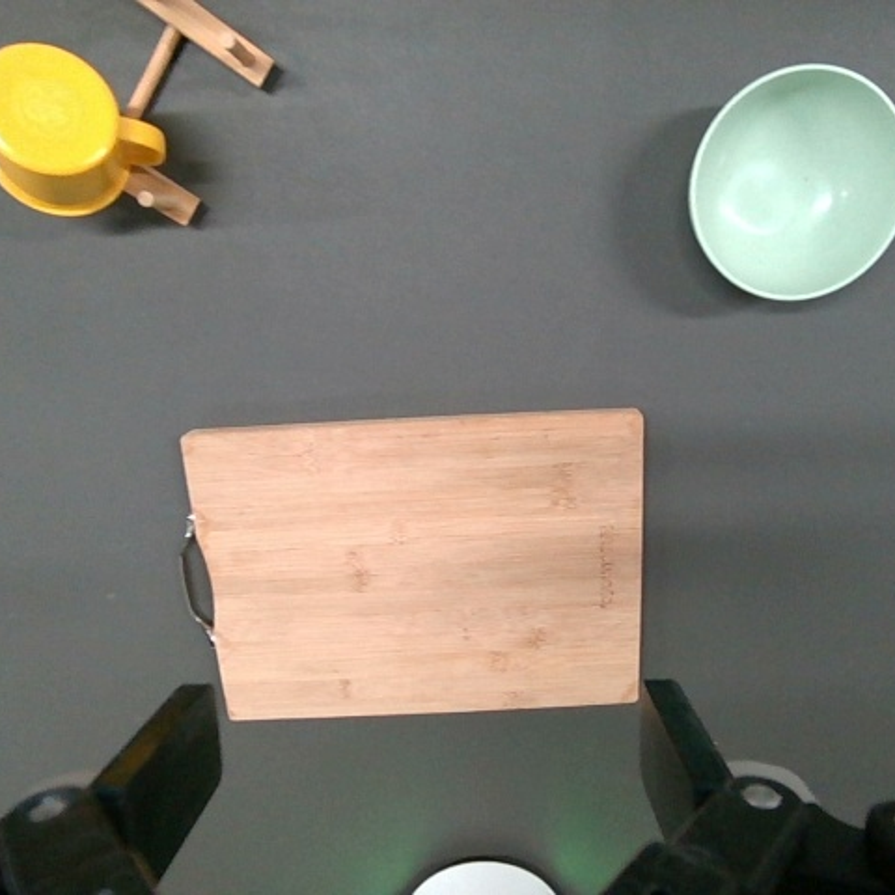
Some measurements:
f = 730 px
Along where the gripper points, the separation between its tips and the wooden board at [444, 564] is 37.5 cm.
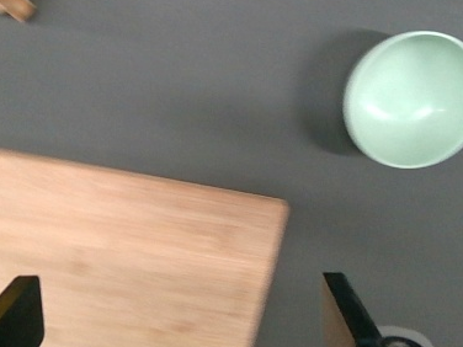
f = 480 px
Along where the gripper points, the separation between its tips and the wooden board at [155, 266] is 36.5 cm.
